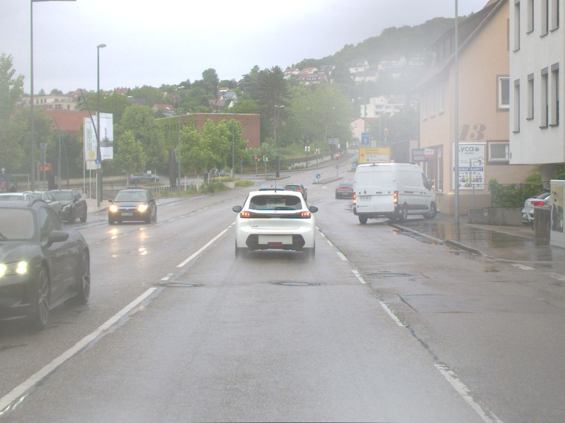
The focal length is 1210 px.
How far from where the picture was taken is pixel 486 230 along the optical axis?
57.3m

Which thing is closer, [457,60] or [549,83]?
[549,83]

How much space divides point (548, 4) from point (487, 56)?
63.8 feet

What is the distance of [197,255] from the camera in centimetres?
2570

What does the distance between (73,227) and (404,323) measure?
386 cm

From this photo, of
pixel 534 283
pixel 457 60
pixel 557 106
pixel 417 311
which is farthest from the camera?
pixel 457 60

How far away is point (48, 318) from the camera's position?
12.8 meters

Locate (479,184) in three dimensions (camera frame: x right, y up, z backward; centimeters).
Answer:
(933, 129, -5732)

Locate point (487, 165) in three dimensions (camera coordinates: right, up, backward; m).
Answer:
(9.72, 2.19, -57.23)

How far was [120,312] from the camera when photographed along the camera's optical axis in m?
14.9

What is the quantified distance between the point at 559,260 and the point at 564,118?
12.3 m

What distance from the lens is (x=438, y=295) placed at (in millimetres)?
16878

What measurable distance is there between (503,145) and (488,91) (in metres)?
2.65

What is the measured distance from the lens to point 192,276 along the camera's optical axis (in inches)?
804

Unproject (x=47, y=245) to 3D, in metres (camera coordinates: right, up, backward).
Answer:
(-2.50, -0.36, -12.87)

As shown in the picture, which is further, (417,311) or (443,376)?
(417,311)

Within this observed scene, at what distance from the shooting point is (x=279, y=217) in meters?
24.6

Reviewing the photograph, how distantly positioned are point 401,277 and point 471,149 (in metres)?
38.0

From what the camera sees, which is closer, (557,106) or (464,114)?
(557,106)

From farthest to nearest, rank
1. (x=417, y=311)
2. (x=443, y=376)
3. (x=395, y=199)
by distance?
(x=395, y=199) > (x=417, y=311) > (x=443, y=376)

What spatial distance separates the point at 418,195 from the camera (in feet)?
167

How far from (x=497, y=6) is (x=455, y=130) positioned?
6.62 m

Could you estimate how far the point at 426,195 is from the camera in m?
52.0
